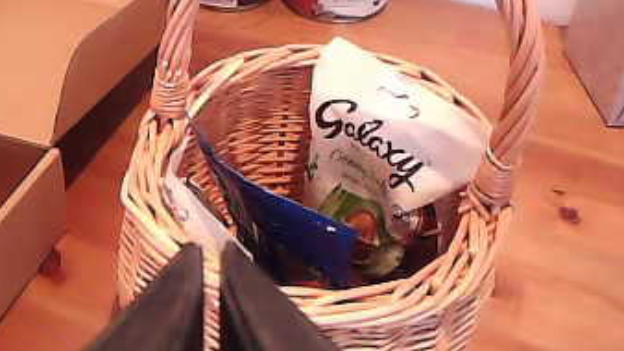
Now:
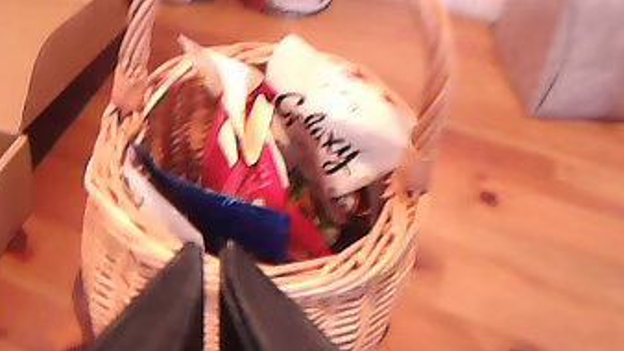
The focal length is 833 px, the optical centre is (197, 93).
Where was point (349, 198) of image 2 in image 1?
[413, 216]
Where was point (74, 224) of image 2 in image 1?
[111, 243]
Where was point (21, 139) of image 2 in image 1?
[52, 152]
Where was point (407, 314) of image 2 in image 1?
[483, 347]
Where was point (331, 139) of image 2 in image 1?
[389, 150]
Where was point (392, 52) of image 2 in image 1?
[453, 57]
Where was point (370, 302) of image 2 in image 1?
[446, 332]
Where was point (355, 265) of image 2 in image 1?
[430, 290]
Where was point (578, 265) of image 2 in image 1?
out of view
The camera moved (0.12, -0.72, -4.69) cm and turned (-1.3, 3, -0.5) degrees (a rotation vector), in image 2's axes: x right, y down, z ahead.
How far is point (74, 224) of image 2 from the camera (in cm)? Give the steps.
In image 1: (111, 243)
Lens distortion: small
Without the rotation = (111, 243) rotated by (1.3, -3, 0.5) degrees = (66, 224)
Parallax in x = 66 - 74 = -8 px, too small to triangulate
Depth: about 58.0 cm
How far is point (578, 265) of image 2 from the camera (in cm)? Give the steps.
In image 1: out of view, so can't triangulate
Depth: about 57.4 cm
